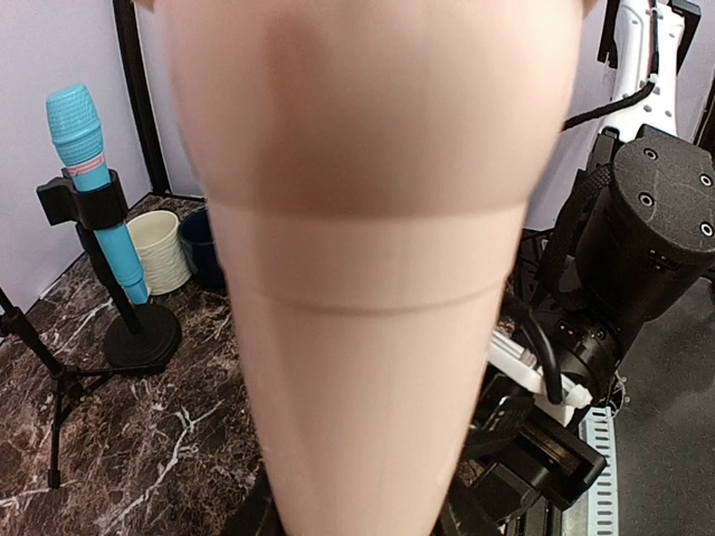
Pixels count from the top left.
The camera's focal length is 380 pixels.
Verify: point 648,441 has smaller depth from the camera than point 610,202.
A: Yes
B: No

B

How far does point 118,38 lie from the point of view of this shot?
A: 86.4cm
B: 22.4cm
C: 35.1cm
D: 55.1cm

D

Please report the distance between the lens and point 141,288.
A: 22.5cm
B: 59.1cm
C: 95.9cm
D: 36.5cm

D

Of point 175,403 and point 183,174, which lies nearer to the camera?
A: point 183,174
B: point 175,403

B

How far does the camera sit from point 113,392?
A: 81.4cm
B: 38.2cm
C: 173.3cm

B

